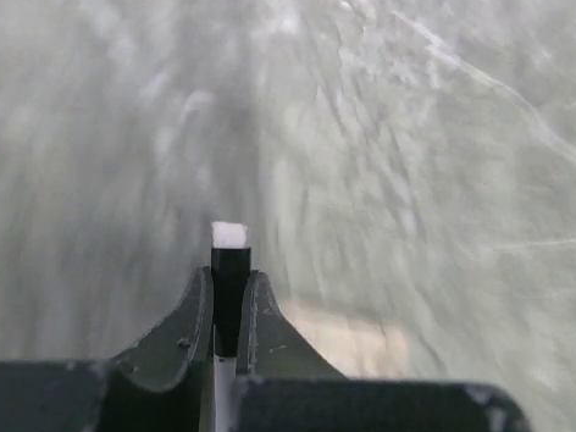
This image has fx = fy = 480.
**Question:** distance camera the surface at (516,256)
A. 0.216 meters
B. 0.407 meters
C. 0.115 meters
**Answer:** A. 0.216 meters

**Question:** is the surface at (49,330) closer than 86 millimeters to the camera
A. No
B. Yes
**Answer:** A. No

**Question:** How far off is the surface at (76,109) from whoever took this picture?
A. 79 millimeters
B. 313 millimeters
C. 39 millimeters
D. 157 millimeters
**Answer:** D. 157 millimeters

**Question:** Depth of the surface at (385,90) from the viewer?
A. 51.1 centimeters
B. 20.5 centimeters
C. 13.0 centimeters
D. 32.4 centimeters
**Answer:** B. 20.5 centimeters

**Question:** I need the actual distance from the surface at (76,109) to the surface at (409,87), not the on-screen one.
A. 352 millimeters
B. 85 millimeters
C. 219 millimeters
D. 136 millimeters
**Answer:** D. 136 millimeters

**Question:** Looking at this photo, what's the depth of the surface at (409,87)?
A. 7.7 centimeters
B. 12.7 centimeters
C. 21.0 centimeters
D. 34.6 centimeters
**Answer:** C. 21.0 centimeters

